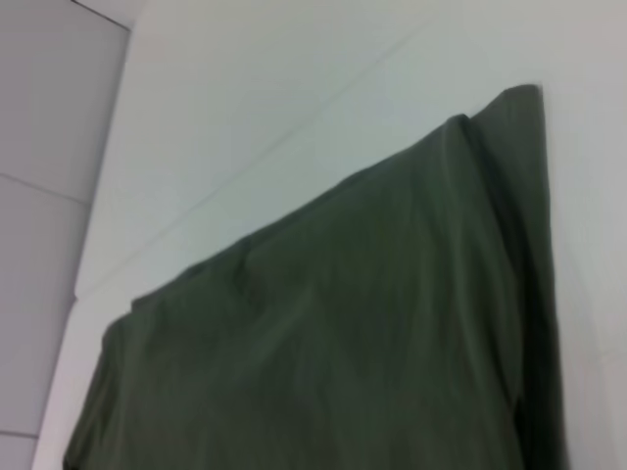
### Report the depth value at the spot at pixel [595, 441]. Report lengths in inches. Leave out the unit.
9.3

### Please tell me the depth of the spot at pixel [398, 184] as seen from the camera. Report lengths in inches. Leave out the unit.
14.3

### Is the separation between the shirt seen at [344, 352] and the camera under 20 in?
Yes

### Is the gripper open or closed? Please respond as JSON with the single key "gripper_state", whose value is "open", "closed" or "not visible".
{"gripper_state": "not visible"}

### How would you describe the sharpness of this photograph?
The photograph is soft and somewhat blurred, with little fine detail visible.

### What's the depth to the spot at pixel [602, 135], in inches? Leave out the unit.
10.9

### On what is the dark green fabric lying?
On a white surface.

